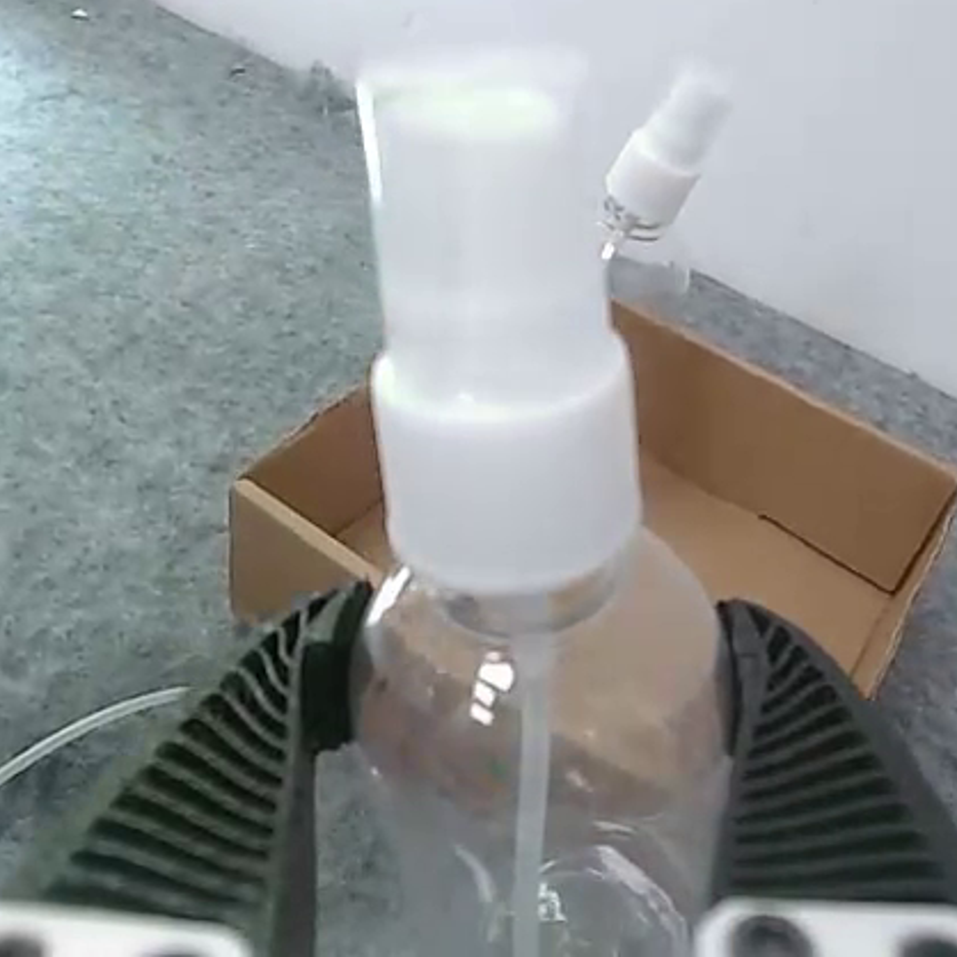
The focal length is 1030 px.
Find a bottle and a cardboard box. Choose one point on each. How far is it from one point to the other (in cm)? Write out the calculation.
Bottle: pixel (655, 172), depth ≈ 29.2 cm
Cardboard box: pixel (802, 511), depth ≈ 36.1 cm
Offset across the image ≈ 11.9 cm
Depth offset = 36.1 − 29.2 = 6.9 cm
Straight-line distance = √(offset across the image² + depth offset²) = √(11.9² + 6.9²) = 13.8 cm
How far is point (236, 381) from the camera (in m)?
0.38
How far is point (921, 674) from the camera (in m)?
0.34
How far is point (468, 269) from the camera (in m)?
0.08
